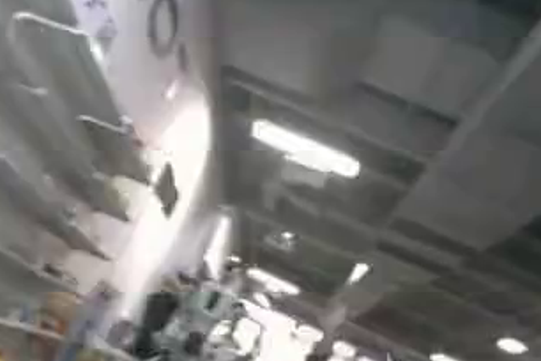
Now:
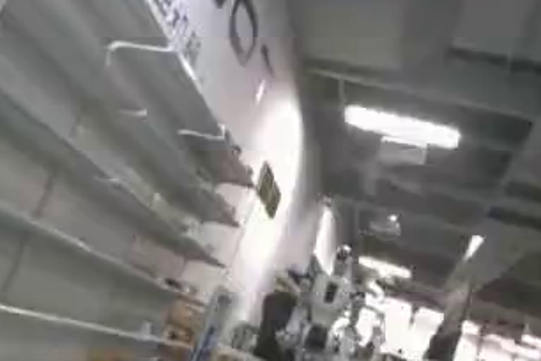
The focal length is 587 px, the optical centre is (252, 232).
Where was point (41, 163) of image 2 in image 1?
out of view
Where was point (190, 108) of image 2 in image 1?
[94, 95]
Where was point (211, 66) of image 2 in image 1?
[123, 56]
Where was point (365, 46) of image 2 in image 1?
[281, 66]
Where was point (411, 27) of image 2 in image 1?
[326, 56]
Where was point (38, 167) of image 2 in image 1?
out of view
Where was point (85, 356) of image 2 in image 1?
out of view
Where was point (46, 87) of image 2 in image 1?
out of view
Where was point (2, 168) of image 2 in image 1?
out of view
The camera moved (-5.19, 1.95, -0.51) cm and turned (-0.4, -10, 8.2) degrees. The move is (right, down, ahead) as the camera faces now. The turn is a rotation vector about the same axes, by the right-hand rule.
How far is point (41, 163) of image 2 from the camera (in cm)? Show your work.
In image 1: out of view, so can't triangulate
Depth: about 243.2 cm
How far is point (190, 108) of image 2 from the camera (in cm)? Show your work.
In image 1: (94, 95)
Lens distortion: small
Corrected for the turn = (94, 95) rotated by (0.4, 10, -8.2) degrees = (182, 111)
Disparity in x = 182 - 190 = -8 px, too small to triangulate
Depth: about 334.4 cm
